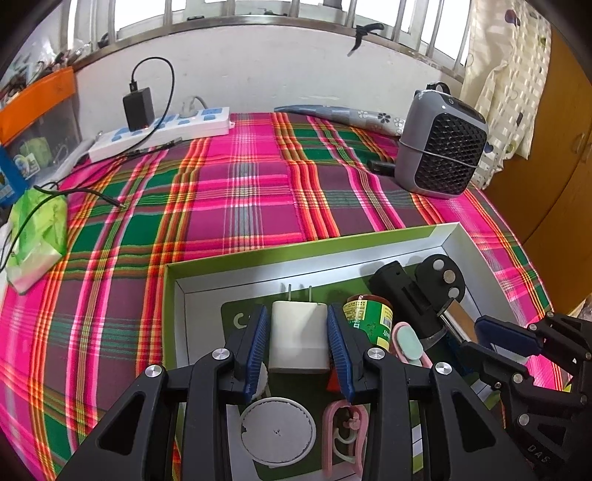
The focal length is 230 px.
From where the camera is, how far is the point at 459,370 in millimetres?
120

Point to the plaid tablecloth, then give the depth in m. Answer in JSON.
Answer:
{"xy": [241, 192], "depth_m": 0.216}

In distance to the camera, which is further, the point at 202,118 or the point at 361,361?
the point at 202,118

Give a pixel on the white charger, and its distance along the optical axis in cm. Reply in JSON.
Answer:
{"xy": [298, 339], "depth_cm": 11.3}

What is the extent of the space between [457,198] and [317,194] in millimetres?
228

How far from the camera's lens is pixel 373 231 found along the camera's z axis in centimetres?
20.2

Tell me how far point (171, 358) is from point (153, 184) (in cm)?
20.2

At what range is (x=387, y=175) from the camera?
267 millimetres

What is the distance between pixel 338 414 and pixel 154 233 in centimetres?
19.3

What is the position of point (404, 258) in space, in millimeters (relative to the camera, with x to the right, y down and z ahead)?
(92, 6, 177)

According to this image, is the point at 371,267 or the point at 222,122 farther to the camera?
the point at 222,122

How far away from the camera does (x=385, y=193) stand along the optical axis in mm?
244

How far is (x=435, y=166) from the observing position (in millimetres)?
211

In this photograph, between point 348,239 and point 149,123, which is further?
point 149,123

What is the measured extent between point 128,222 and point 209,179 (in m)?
0.097

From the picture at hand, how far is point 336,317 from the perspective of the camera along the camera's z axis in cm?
10.5

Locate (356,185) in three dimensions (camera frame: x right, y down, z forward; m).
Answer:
(0.068, -0.075, 0.244)

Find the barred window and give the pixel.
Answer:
[259, 22]

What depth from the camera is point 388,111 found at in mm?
529

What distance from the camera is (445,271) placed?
0.148 metres
